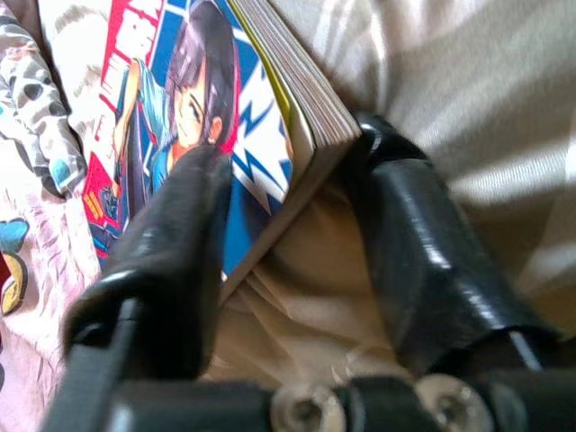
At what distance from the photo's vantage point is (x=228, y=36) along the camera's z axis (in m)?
0.105

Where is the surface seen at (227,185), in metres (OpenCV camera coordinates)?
(-0.013, -0.006, 0.078)

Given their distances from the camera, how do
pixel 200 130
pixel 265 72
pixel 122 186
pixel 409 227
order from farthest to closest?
pixel 122 186 > pixel 200 130 > pixel 265 72 > pixel 409 227

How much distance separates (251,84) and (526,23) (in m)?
0.061

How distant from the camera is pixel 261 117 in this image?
0.091 m

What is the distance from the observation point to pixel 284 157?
0.275ft

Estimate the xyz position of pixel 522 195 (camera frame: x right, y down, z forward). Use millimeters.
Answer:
(48, -4, 71)

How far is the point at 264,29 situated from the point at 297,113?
3.4cm

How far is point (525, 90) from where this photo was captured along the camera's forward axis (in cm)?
6.6

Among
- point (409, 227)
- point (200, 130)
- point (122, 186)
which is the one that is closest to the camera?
point (409, 227)

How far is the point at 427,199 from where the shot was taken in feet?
0.213

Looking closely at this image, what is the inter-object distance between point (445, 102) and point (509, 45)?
0.015m

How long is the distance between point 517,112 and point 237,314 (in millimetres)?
105

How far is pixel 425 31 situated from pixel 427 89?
12mm

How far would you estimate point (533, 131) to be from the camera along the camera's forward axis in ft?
0.222

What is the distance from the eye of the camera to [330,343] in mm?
115

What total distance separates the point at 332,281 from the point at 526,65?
0.067 meters

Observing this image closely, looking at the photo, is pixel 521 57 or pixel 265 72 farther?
pixel 265 72

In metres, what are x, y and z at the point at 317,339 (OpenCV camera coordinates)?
(0.011, 0.041, 0.117)

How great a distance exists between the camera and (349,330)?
0.353 feet

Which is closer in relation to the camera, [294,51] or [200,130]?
[294,51]

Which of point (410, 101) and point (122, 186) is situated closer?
point (410, 101)

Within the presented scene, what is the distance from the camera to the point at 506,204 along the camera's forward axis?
0.239 ft
